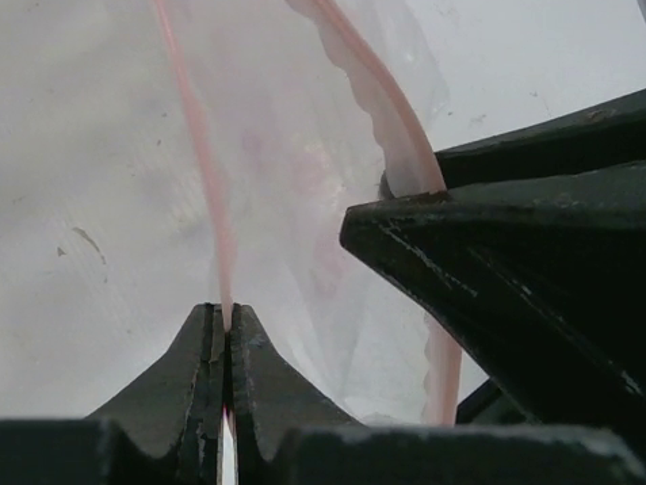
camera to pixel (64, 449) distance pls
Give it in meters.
0.030 meters
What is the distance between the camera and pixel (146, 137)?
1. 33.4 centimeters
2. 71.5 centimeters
1
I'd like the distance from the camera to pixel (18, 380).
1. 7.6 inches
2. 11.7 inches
2
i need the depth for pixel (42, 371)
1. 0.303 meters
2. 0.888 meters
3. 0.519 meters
1
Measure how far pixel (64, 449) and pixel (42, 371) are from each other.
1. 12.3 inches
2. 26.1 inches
1
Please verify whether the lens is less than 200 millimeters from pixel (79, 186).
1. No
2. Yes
1
